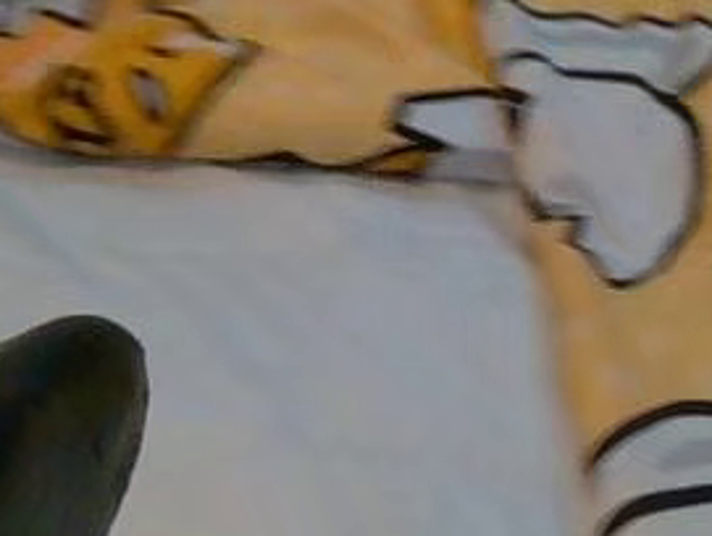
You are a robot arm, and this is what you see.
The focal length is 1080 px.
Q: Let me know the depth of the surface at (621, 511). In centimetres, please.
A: Around 31cm.
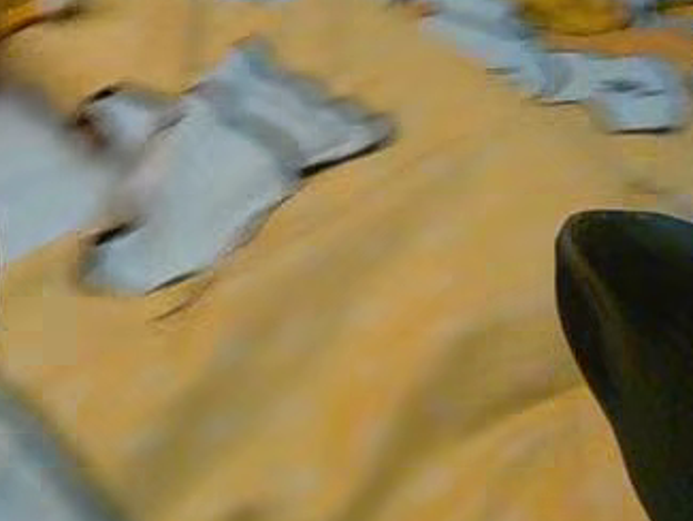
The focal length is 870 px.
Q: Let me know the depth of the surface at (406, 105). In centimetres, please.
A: Around 39cm.
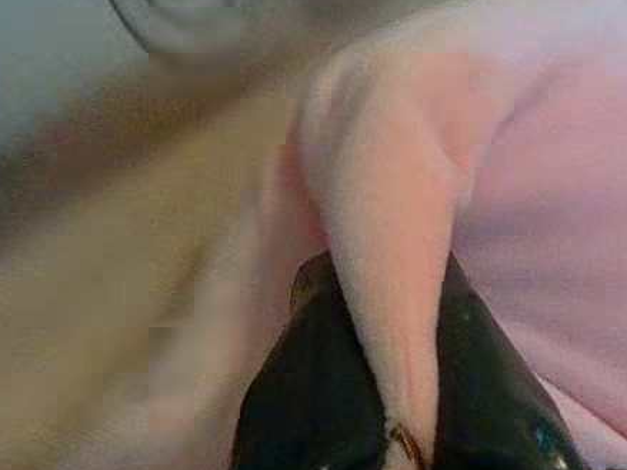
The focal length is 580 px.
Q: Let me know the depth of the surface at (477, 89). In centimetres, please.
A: Around 10cm.
